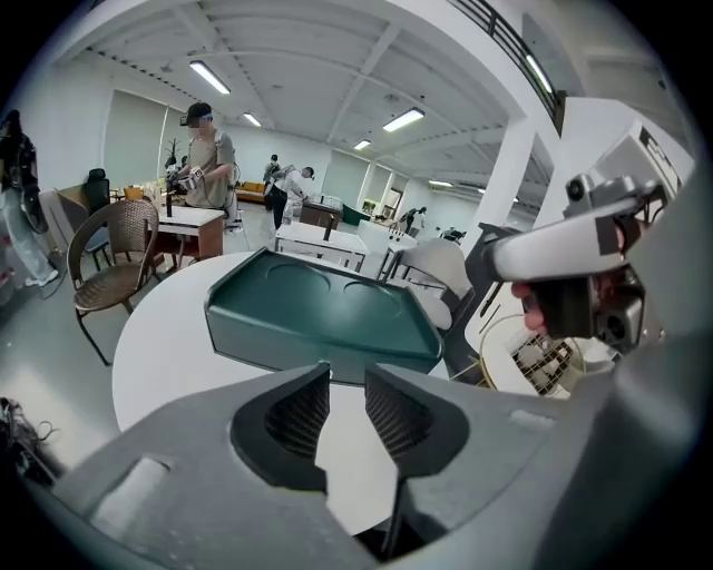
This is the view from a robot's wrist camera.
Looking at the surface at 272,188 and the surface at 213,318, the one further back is the surface at 272,188.
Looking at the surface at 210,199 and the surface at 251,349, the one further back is the surface at 210,199.
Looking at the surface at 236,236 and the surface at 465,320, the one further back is the surface at 236,236.
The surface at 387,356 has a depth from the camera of 163 mm.
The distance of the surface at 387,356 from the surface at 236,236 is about 3287 mm.
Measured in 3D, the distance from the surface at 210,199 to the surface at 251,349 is 1798 mm.
